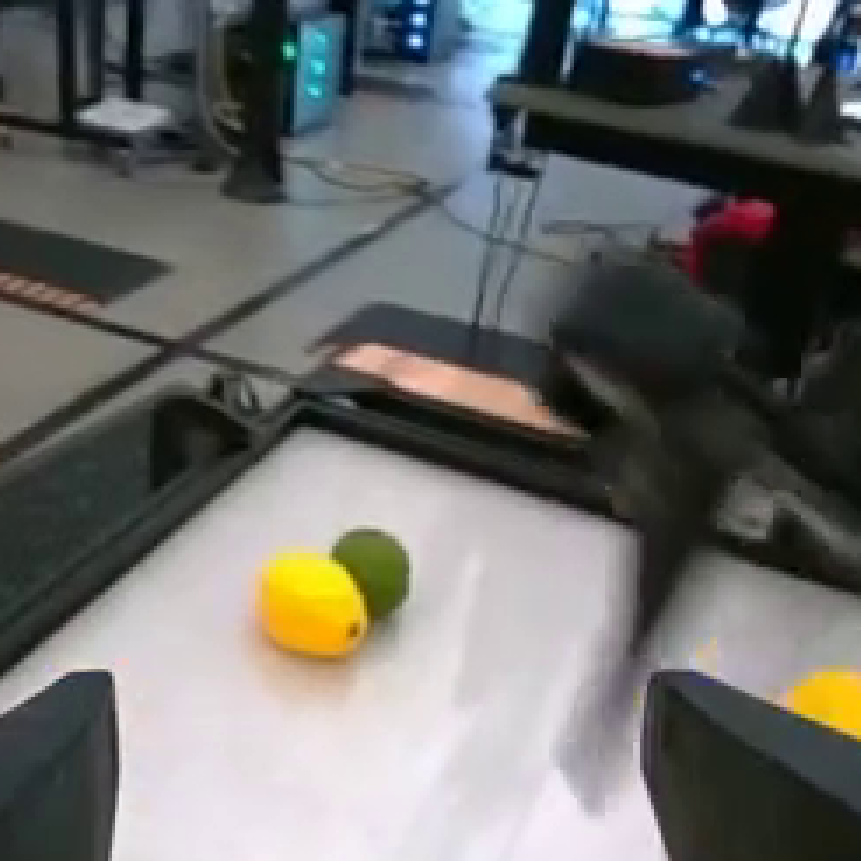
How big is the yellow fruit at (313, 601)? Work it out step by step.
Actual size ≈ 5.4 cm
Endpoints: (313, 554), (313, 656)
Size in the image = 656 - 554 = 102 px
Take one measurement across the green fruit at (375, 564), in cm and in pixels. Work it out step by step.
Actual size ≈ 4.9 cm
Endpoints: (354, 529), (400, 604)
Size in the image = √((400 - 354)² + (604 - 529)²) = 88 px
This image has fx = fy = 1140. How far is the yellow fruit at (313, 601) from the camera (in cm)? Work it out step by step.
Depth = focal length · actual size / size in the image = 1140 · 5.4 / 102 = 60.4 cm
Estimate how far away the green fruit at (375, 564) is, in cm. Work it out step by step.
Depth = focal length · actual size / size in the image = 1140 · 4.9 / 88 = 63.5 cm
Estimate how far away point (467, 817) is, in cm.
52.1
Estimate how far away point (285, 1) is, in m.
4.005
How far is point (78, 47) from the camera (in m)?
4.609
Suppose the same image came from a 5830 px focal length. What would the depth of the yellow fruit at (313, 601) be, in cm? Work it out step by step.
Depth = focal length · actual size / size in the image = 5830 · 5.4 / 102 = 308.6 cm
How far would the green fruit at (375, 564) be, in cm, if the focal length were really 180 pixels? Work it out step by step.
Depth = focal length · actual size / size in the image = 180 · 4.9 / 88 = 10.0 cm
